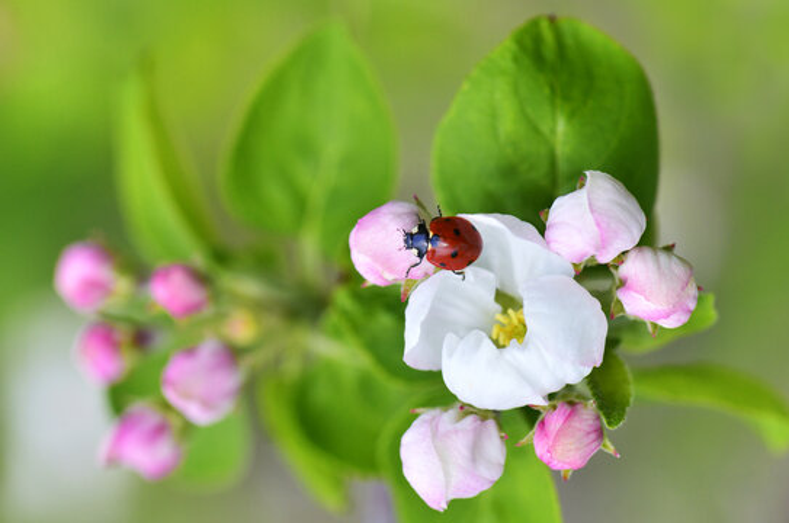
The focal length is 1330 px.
How much distance separates the camera from the pink flower bud at [451, 455]? A rough figure will do.
Answer:
Close to 0.15 m.
How much distance separates the camera from the red ladybug shell? A rough figure will do.
Answer:
Close to 0.14 m.
How much distance separates the camera from pixel [538, 41]? A rough figure will do.
Answer:
Close to 0.16 m.
How much distance separates the camera from pixel [486, 189]? A rough figure will do.
Answer:
Close to 0.16 m.
How much distance separates the camera from pixel [454, 164]? A rough figure will do.
Answer:
Close to 0.16 m.
How much distance separates the camera from pixel [313, 188]? A rough figure will do.
Answer:
Close to 0.20 m.
Between the red ladybug shell at [454, 243] and the pink flower bud at [451, 455], what's the distance? A rough figure will do.
Answer:
That's roughly 0.02 m.
